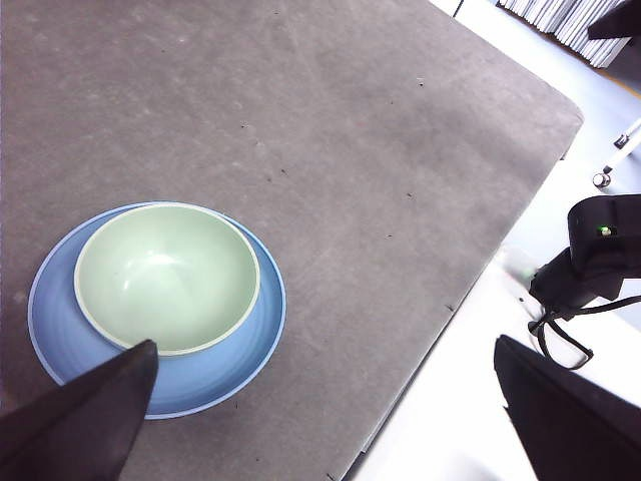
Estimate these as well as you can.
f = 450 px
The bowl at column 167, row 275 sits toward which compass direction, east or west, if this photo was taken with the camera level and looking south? east
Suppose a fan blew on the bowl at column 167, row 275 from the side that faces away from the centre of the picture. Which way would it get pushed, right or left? right
